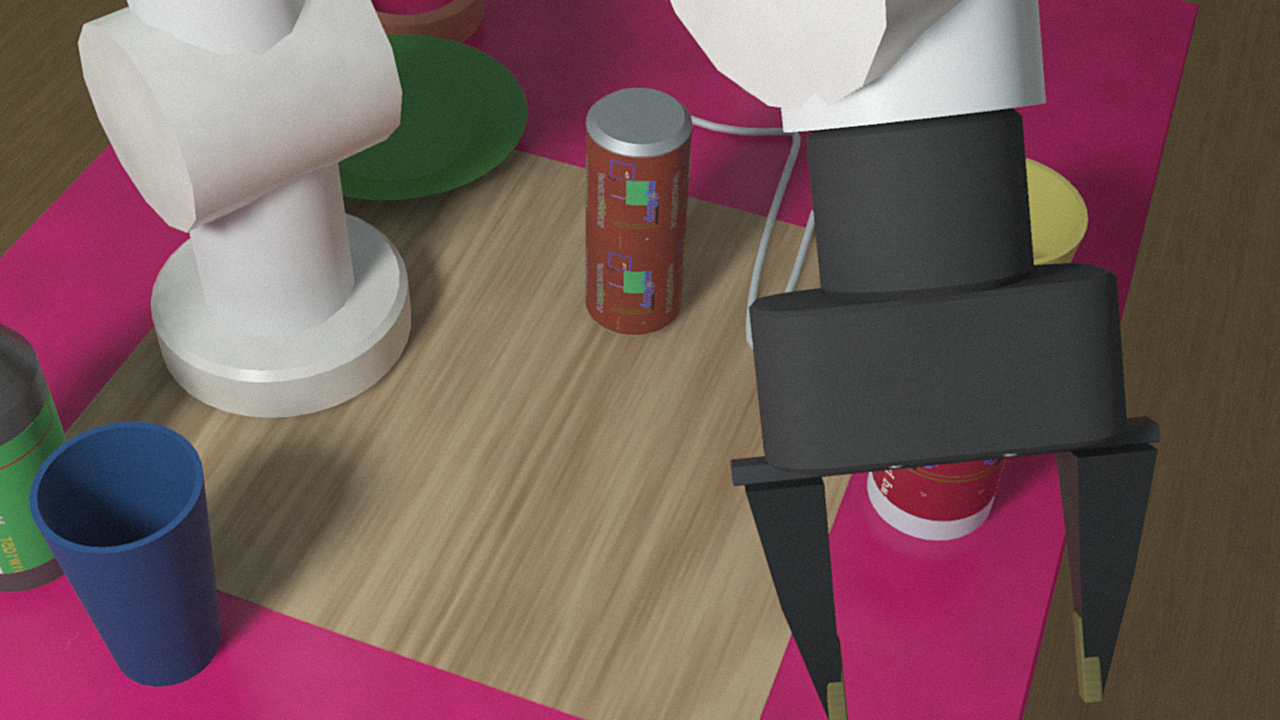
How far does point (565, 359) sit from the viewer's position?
0.88 m

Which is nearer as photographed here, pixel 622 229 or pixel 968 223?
pixel 968 223

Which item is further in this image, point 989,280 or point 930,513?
point 930,513

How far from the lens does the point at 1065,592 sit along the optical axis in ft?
5.88

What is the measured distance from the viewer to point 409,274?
922mm

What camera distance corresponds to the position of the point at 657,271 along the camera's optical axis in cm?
85.6

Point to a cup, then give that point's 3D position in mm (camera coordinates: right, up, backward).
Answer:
(151, 575), at (-199, -88, -667)

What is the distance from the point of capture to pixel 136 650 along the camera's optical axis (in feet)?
2.33

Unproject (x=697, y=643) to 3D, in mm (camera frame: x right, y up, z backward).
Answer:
(27, -131, -759)

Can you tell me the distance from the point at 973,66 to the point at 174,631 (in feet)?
1.42

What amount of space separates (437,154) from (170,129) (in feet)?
0.97

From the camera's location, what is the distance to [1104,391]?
479 millimetres

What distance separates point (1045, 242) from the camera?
860 mm

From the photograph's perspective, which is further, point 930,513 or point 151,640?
point 930,513

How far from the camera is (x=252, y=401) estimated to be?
0.83 metres

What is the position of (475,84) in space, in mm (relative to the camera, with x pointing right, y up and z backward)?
(-103, 172, -1024)

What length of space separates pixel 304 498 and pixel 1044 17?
0.61 meters

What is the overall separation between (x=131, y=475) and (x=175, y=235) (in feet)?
0.87
